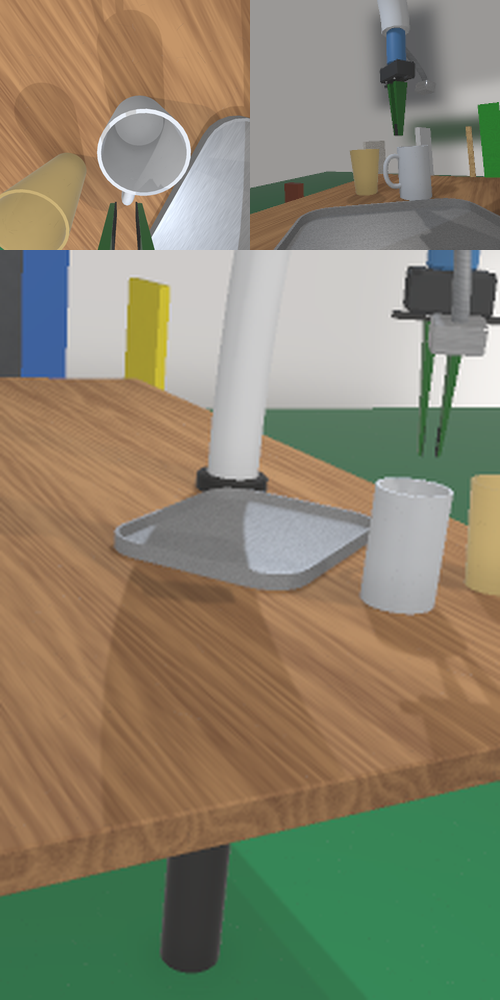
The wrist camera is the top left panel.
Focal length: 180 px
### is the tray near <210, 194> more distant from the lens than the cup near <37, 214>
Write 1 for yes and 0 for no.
1

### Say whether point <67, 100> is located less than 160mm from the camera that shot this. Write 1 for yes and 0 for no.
0

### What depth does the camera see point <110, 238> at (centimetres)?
8.6cm.

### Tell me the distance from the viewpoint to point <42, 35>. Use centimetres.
21.9cm.

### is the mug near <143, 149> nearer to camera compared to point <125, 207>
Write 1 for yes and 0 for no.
1

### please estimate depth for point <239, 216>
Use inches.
10.4in.

